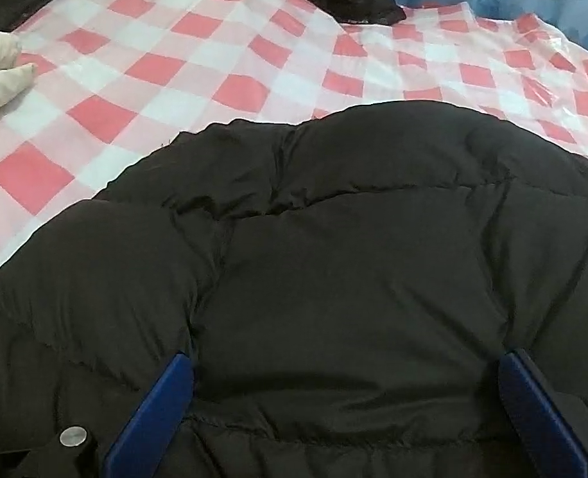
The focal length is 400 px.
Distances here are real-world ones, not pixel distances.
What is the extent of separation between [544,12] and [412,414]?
1.058 m

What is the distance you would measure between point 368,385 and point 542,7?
105.1 cm

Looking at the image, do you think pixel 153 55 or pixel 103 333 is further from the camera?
pixel 153 55

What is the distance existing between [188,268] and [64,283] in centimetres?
5.2

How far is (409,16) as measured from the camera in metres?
0.708

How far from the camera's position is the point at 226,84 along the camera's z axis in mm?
399

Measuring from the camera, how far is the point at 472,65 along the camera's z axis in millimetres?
539

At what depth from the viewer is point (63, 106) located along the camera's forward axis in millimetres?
299

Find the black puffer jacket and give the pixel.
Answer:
(379, 275)

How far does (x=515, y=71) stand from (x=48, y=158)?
2.140 feet

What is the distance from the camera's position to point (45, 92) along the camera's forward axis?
297mm

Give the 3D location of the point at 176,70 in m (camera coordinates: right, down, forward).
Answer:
(-0.133, -0.182, 0.391)

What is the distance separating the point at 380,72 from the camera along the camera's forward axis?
1.644 ft

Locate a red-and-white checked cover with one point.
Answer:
[243, 38]

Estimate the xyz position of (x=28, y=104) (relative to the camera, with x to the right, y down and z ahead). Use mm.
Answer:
(-235, -115, 273)

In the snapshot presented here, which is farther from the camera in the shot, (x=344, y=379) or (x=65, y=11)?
(x=65, y=11)

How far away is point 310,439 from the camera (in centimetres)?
10.4

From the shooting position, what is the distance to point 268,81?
42.6 cm

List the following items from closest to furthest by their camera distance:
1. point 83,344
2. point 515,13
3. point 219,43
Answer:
point 83,344 → point 219,43 → point 515,13
